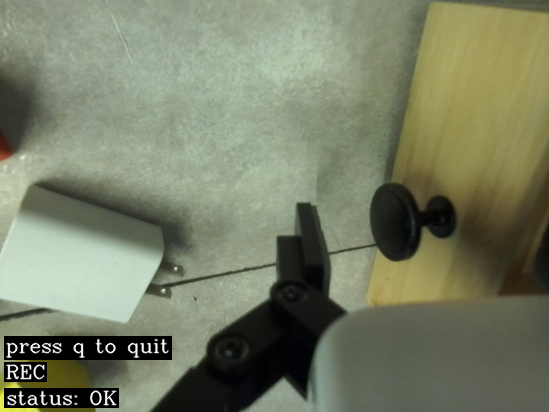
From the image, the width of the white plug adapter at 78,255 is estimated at 5 cm.
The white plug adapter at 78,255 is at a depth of 15 cm.
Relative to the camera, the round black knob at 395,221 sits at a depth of 16 cm.
